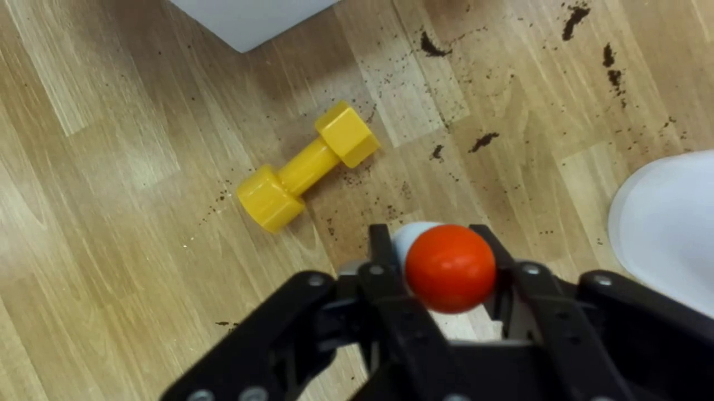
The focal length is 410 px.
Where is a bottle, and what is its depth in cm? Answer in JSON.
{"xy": [450, 269], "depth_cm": 13.2}
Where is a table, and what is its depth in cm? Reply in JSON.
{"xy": [139, 279], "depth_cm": 22.8}
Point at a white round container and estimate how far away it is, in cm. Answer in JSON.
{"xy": [669, 223], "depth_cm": 15.5}
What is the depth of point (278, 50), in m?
0.21
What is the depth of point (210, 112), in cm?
21.6
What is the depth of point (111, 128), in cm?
22.2
